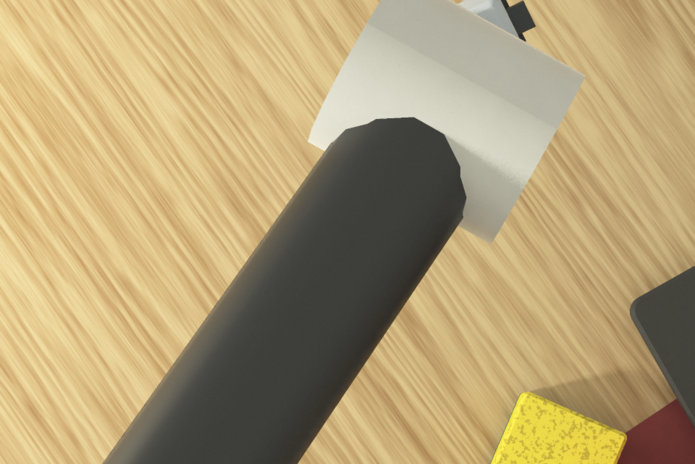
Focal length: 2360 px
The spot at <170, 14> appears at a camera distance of 4.7 feet.
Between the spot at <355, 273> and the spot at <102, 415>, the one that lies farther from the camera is the spot at <102, 415>.
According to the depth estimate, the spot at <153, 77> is 4.7 feet from the camera.
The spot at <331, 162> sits 3.2 feet from the camera.
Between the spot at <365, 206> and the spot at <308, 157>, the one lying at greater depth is the spot at <308, 157>.
